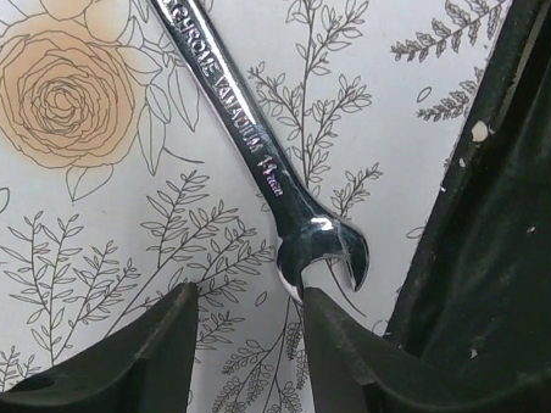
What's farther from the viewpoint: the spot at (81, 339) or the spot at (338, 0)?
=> spot at (81, 339)
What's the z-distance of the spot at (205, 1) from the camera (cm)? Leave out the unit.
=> 12.7
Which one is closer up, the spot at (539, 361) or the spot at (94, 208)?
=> spot at (94, 208)
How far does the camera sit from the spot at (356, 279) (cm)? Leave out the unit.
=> 15.5
